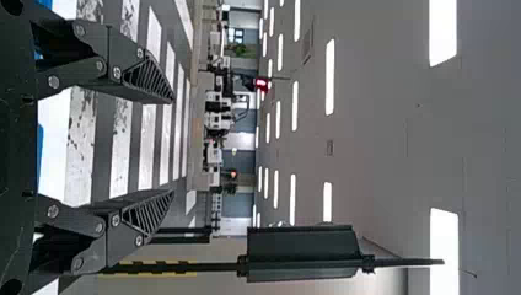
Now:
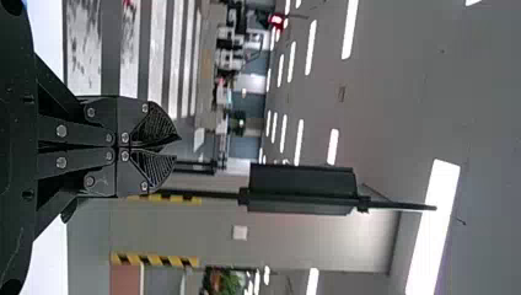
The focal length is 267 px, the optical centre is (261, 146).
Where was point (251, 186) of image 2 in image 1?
[249, 254]
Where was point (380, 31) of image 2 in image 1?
[358, 89]
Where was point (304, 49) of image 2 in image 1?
[289, 107]
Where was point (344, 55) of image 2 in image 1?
[328, 111]
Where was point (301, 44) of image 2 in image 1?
[286, 103]
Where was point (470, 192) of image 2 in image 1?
[473, 241]
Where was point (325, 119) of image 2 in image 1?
[316, 173]
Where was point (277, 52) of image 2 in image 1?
[263, 111]
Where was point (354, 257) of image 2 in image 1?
out of view
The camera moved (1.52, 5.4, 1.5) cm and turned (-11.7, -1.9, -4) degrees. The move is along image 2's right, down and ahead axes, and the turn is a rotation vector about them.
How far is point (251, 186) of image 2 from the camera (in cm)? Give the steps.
Match in image 1: (249, 254)
Lens distortion: small
With the camera's turn undone = (249, 254) rotated by (11.7, 1.9, 4) degrees = (253, 194)
Shift in y = 194 - 186 = 8 px, too small to triangulate
Estimated depth ≈ 163.9 cm
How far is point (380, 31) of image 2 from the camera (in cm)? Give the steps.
Match in image 1: (358, 89)
Lens distortion: small
With the camera's turn undone = (358, 89) rotated by (11.7, 1.9, 4) degrees = (381, 35)
Shift in y = 35 - 31 = 4 px, too small to triangulate
Estimated depth ≈ 310.4 cm
